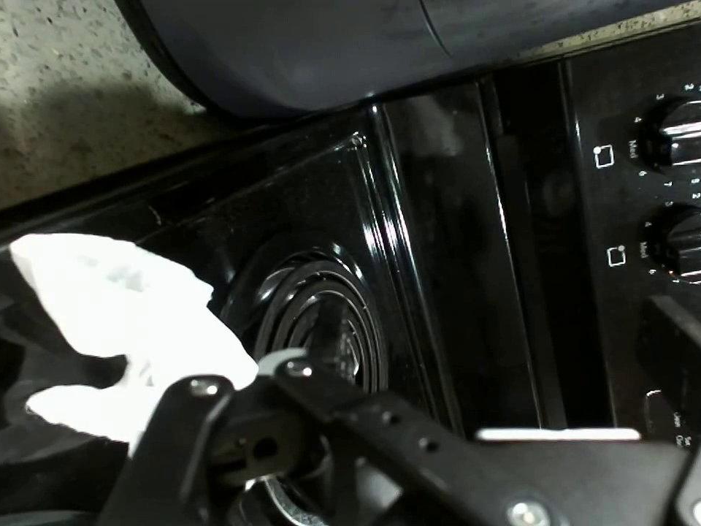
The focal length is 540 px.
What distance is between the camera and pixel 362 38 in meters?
0.257

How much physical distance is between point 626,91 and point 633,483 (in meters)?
0.307

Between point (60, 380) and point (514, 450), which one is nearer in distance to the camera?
point (514, 450)

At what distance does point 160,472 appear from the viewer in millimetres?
88

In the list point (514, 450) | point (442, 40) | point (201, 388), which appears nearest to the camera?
point (514, 450)

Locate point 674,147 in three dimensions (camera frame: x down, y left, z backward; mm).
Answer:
(-74, -206, -324)

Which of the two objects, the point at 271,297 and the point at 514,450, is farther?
the point at 271,297

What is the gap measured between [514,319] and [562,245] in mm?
94

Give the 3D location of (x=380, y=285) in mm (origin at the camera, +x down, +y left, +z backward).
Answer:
(19, -25, -445)

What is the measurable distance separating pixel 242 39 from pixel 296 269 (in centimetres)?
12.2

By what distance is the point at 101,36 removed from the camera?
275 mm

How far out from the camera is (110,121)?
27.4cm

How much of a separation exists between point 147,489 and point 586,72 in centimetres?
33.0

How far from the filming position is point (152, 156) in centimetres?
29.4

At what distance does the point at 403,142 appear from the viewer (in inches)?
16.37

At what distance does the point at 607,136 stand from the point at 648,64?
48mm

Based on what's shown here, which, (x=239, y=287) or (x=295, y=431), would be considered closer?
(x=295, y=431)

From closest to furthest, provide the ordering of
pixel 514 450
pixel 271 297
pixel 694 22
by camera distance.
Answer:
1. pixel 514 450
2. pixel 271 297
3. pixel 694 22

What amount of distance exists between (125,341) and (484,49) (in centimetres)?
21.3

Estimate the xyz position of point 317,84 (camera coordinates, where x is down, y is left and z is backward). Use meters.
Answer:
(-0.096, 0.017, -0.290)

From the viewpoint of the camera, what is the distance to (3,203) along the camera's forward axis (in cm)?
22.5

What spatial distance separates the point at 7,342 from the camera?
0.165 m

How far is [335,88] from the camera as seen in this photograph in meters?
0.296
